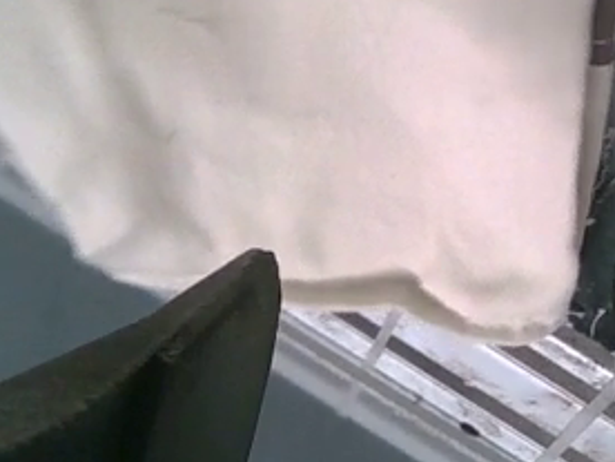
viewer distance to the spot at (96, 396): 8.9 cm
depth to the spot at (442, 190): 20.5 cm
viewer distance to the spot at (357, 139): 20.3 cm
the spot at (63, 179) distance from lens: 20.7 cm
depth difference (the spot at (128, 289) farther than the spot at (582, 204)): 13.8 cm
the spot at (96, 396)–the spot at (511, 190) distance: 12.9 cm
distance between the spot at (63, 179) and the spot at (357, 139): 6.6 cm
